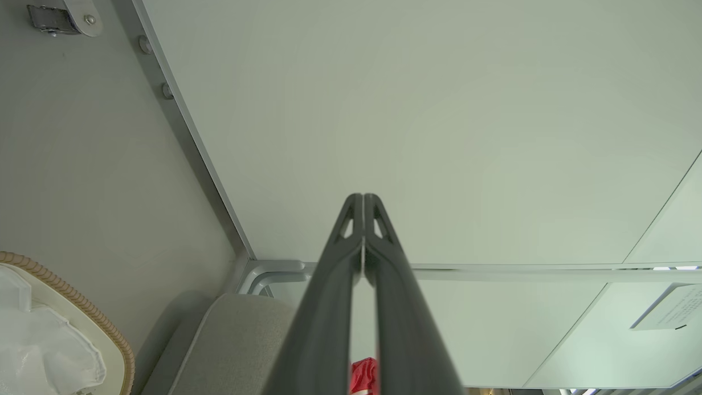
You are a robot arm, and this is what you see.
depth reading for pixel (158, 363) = 60cm
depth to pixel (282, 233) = 82cm
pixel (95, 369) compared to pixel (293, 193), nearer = Pixel (95, 369)
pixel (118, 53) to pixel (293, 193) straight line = 45cm
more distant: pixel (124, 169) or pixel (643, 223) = Pixel (643, 223)
